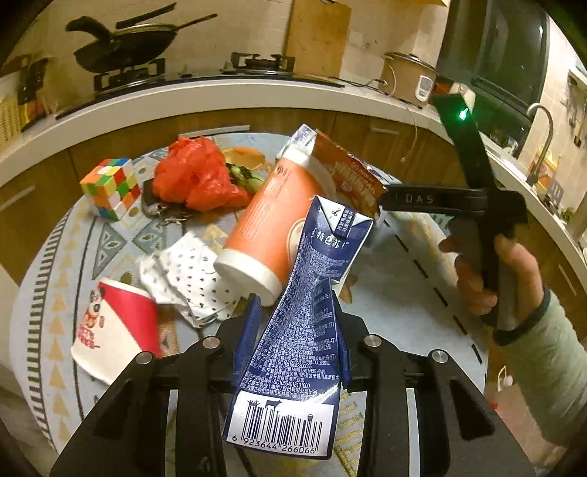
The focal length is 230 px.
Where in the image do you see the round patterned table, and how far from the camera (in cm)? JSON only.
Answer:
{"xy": [404, 294], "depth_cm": 20.5}

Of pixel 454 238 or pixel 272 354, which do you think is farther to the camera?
pixel 454 238

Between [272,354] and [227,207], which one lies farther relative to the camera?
[227,207]

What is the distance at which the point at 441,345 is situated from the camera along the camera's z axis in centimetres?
16.5

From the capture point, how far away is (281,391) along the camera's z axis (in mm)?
70

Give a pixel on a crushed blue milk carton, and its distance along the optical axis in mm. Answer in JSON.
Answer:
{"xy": [315, 272], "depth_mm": 129}

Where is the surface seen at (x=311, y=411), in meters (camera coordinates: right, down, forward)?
(0.006, 0.062, 0.064)

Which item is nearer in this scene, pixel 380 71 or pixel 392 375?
pixel 392 375

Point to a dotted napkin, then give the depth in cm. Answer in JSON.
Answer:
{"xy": [186, 276], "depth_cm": 17.5}

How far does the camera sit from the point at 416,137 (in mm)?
712

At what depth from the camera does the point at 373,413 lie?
47 millimetres

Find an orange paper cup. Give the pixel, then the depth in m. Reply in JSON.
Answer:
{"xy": [271, 220], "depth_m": 0.143}

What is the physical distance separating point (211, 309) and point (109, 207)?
7.25 inches

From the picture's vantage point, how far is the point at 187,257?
0.19m

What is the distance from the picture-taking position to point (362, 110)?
0.51 m

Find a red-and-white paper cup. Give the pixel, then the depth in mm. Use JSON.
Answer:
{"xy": [115, 331], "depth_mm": 106}

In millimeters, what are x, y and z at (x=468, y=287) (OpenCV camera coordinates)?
(165, 45, 165)

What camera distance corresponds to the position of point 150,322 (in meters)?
0.13

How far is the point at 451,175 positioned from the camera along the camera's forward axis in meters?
0.67

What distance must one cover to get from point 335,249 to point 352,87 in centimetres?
75.5

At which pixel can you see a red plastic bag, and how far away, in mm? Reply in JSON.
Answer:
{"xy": [193, 179], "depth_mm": 204}

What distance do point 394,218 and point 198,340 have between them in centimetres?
26.9

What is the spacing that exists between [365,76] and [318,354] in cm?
142.2
